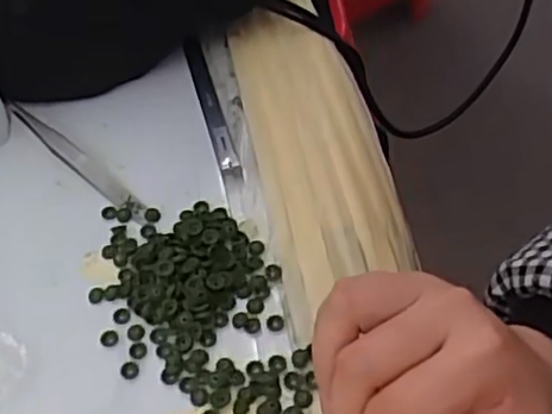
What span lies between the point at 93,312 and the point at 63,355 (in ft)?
0.084

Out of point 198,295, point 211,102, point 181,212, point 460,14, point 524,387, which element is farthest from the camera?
point 460,14

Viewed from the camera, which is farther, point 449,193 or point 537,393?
point 449,193

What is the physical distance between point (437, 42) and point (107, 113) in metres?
1.381

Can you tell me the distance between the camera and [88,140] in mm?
426

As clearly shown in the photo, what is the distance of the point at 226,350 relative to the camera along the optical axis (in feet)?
1.108

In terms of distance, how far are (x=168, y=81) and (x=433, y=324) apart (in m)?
0.243

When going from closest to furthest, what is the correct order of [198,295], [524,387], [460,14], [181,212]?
[524,387] → [198,295] → [181,212] → [460,14]

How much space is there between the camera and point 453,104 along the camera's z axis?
1.754 metres

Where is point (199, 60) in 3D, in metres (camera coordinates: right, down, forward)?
(-0.047, -0.089, 0.457)

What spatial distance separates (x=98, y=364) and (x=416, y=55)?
4.839 feet

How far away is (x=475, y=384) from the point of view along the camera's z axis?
0.862ft

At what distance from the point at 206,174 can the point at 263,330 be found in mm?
103

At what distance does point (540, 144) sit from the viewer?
1775 mm

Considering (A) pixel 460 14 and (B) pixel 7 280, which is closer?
(B) pixel 7 280

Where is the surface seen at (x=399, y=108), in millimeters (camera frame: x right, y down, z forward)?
(285, -227, 1748)

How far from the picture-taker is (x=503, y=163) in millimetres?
1776

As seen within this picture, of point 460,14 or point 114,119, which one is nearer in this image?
point 114,119

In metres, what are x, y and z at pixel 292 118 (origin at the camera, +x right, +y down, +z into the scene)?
(0.009, -0.049, 0.417)

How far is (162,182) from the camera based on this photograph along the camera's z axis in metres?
0.406

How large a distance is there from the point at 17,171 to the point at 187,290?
0.459ft

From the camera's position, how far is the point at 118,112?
0.443m

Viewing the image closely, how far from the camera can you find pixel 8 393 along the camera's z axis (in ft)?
1.072
